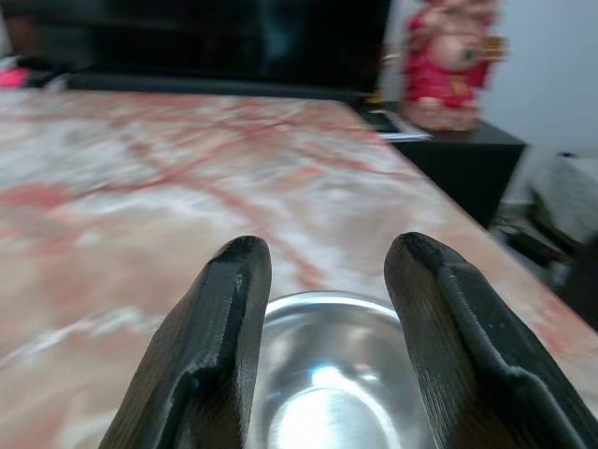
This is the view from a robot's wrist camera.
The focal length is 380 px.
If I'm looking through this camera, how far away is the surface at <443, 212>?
roughly 0.404 metres
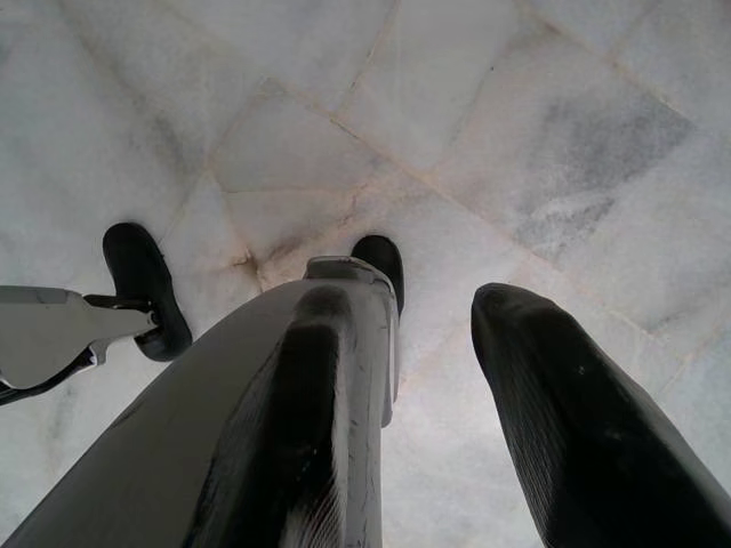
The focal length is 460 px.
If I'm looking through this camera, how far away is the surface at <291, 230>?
roughly 0.621 metres
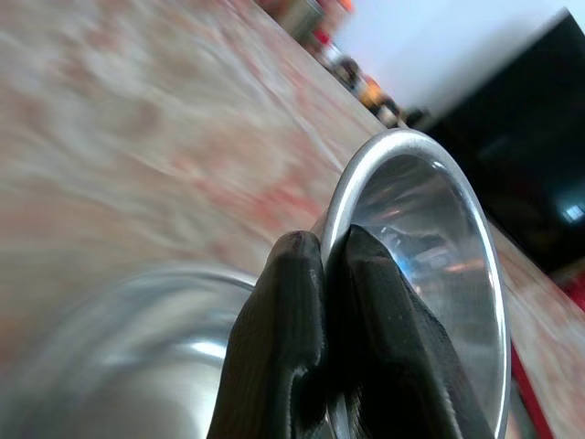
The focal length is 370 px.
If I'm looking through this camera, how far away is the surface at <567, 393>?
roughly 0.566 metres
